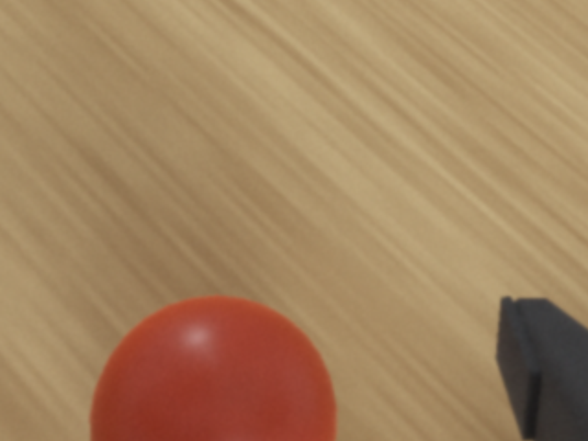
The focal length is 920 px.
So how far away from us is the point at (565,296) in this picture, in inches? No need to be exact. 8 in.
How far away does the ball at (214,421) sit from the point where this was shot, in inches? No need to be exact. It's about 6 in away.
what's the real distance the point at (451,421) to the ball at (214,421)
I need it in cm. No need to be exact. Looks like 7 cm.
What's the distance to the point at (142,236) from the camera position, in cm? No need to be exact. Roughly 21 cm from the viewpoint.
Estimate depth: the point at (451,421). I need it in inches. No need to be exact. It's 8 in away.
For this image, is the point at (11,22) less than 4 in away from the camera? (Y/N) N
